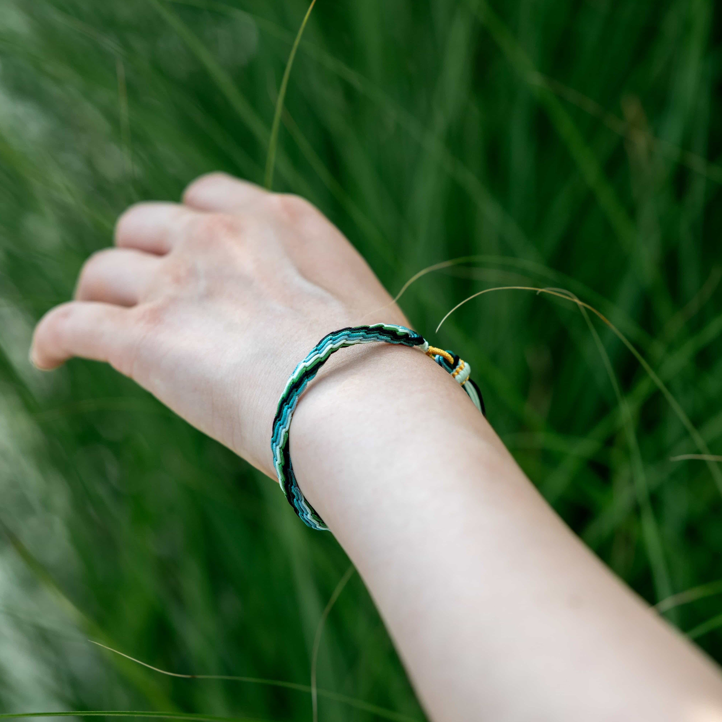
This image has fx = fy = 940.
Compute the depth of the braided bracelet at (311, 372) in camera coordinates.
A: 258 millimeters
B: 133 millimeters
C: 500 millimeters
A
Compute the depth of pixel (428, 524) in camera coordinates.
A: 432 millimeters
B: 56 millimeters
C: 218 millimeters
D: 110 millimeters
C
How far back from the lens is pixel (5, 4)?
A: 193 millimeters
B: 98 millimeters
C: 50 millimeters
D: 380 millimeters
D
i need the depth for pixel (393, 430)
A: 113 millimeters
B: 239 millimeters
B
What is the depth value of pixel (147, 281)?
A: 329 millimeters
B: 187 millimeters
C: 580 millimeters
A
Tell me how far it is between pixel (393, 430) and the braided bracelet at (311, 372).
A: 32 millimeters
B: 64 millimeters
A
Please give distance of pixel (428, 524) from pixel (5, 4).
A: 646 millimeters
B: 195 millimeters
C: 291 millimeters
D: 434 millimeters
C
